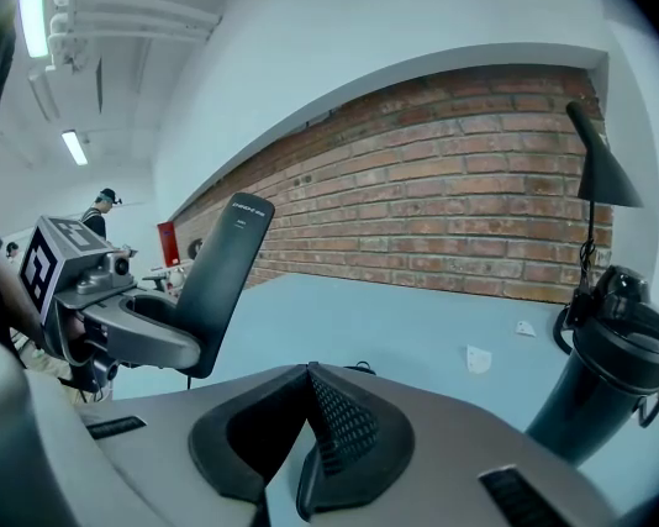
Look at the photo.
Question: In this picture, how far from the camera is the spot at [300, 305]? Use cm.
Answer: 57.8 cm

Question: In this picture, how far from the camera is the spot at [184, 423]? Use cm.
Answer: 3.7 cm

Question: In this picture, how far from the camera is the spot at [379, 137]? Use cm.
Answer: 57.1 cm

